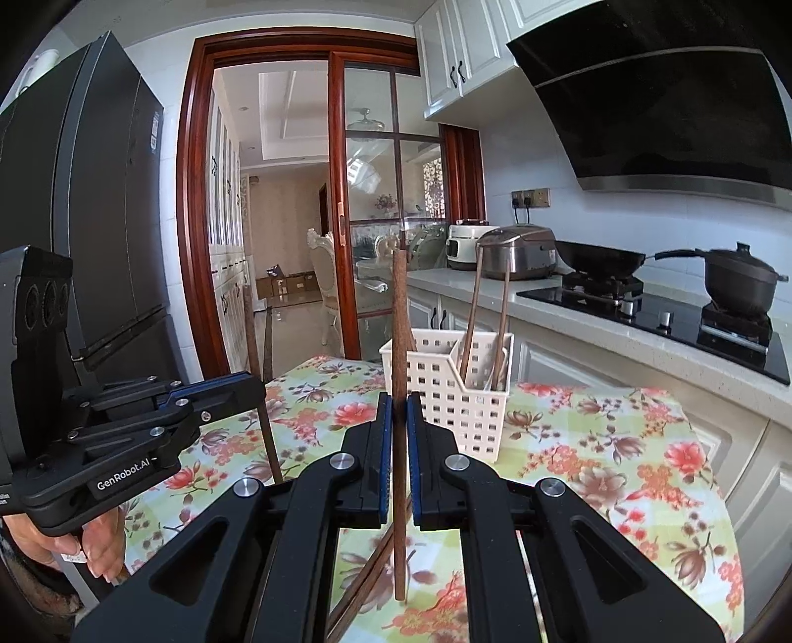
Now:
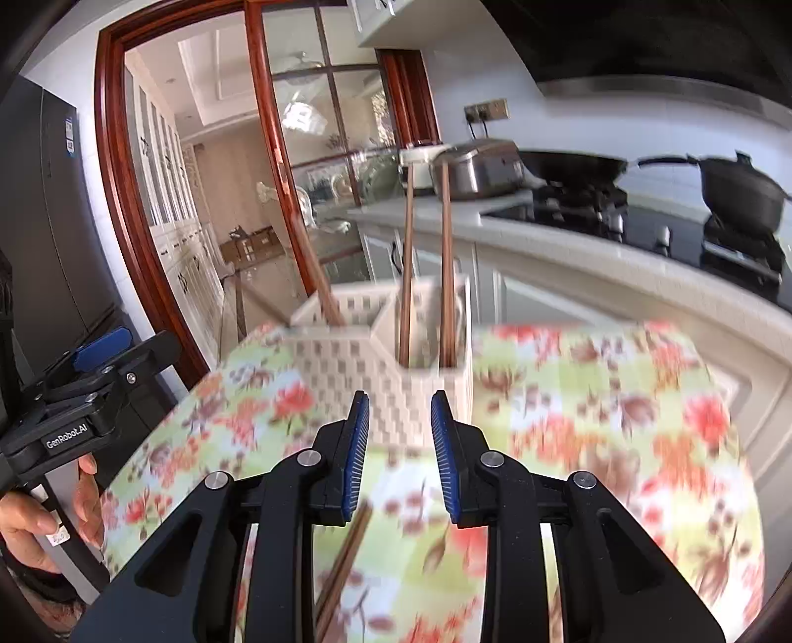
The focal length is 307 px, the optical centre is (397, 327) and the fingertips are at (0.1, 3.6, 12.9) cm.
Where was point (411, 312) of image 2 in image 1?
[470, 352]
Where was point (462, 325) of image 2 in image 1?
[504, 367]
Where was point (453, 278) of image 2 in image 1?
[503, 333]
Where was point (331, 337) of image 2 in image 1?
[418, 358]
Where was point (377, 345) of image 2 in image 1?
[451, 368]
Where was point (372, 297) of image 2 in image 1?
[442, 339]
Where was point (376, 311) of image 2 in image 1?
[449, 347]
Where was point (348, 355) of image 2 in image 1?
[429, 373]
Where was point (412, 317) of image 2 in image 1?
[470, 356]
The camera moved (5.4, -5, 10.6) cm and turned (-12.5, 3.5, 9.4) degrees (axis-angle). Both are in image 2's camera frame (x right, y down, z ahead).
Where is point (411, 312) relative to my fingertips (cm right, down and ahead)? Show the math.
Match in image 1: (470, 352)
Lens distortion: small
With the camera's turn undone = (470, 352) rotated by (12.5, -3.5, -9.4) degrees = (449, 274)
Disparity in x = 449 - 411 = 38 px
Pixels from centre = 449 - 397 = 52 px
Depth = (focal length * move right - pixels from centre * move ahead) / disparity = (307 * 5.4 - 52 * 10.6) / 38 = (1657.8 - 551.2) / 38 = 1106.6 / 38 = 29.1 cm
Right of the camera = (x - centre x) * depth / focal length = (411 - 397) * 29.1 / 307 = 1.3 cm
Down from the camera = (y - centre y) * depth / focal length = (312 - 327) * 29.1 / 307 = -1.4 cm
From the fingertips = (right, down, depth) - fingertips = (1.3, -1.4, 29.1) - (0.1, 3.6, 12.9) = (1.2, -5.0, 16.2) cm
If I closed now, would that point be between the fingertips? no
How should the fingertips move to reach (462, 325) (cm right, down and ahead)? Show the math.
Match in image 1: (504, 367)
Lens distortion: small
With the camera's turn undone = (504, 367) rotated by (12.5, -3.5, -9.4) degrees = (483, 284)
Disparity in y = 284 - 325 = -41 px
Pixels from centre = 284 - 327 = -43 px
Depth = (focal length * move down - pixels from centre * move ahead) / disparity = (307 * (-5) - (-43) * 10.6) / (-41) = (-1535 - (-455.8)) / (-41) = -1079.2 / (-41) = 26.3 cm
Right of the camera = (x - centre x) * depth / focal length = (462 - 397) * 26.3 / 307 = 5.6 cm
Down from the camera = (y - centre y) * depth / focal length = (325 - 327) * 26.3 / 307 = -0.2 cm
From the fingertips = (right, down, depth) - fingertips = (5.6, -0.2, 26.3) - (0.1, 3.6, 12.9) = (5.5, -3.8, 13.4) cm
If I closed now, would that point be between the fingertips? no
